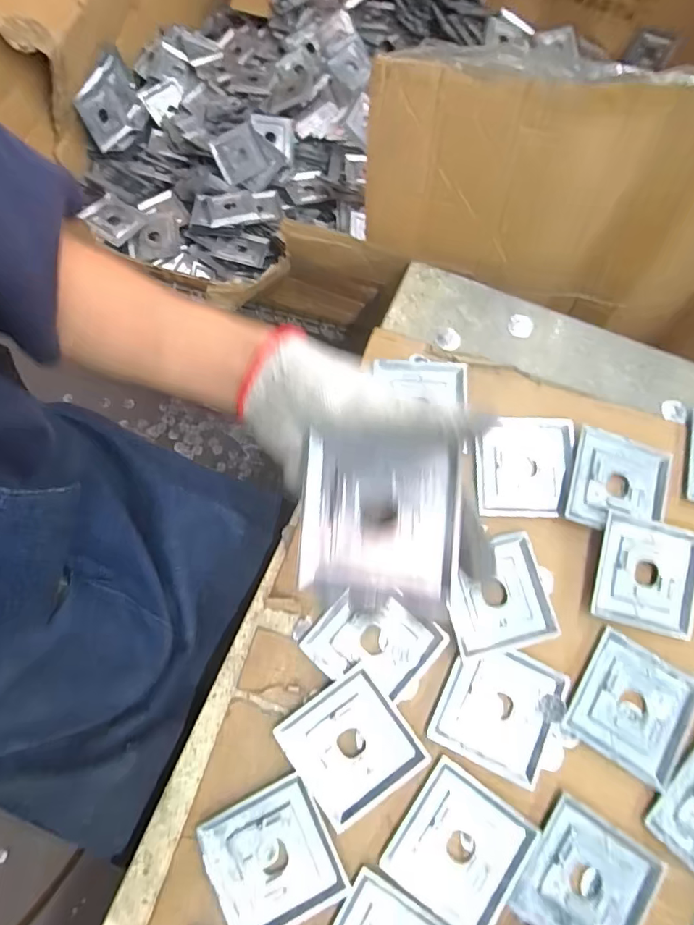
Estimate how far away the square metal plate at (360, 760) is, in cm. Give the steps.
Opposite edges: (314, 697), (386, 797)
Physical span ≈ 9.9 cm
Span in the image = sqrt((386 - 314)^2 + (797 - 697)^2) = 123 px
Focal length ≈ 490 px
Depth = focal length * physical span / span in the image = 490 * 9.9 / 123 = 39.4 cm
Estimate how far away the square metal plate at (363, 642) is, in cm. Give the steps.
Opposite edges: (310, 625), (416, 689)
Physical span ≈ 10.5 cm
Span in the image = sqrt((416 - 310)^2 + (689 - 625)^2) = 124 px
Depth = focal length * physical span / span in the image = 490 * 10.5 / 124 = 41.5 cm
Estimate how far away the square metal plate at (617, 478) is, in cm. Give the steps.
Opposite edges: (614, 434), (596, 529)
Physical span ≈ 8.9 cm
Span in the image = sqrt((614 - 596)^2 + (529 - 434)^2) = 97 px
Depth = focal length * physical span / span in the image = 490 * 8.9 / 97 = 45.0 cm
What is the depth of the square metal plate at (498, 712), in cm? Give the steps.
Opposite edges: (440, 694), (563, 755)
Physical span ≈ 11.2 cm
Span in the image = sqrt((563 - 440)^2 + (755 - 694)^2) = 137 px
Depth = focal length * physical span / span in the image = 490 * 11.2 / 137 = 40.1 cm
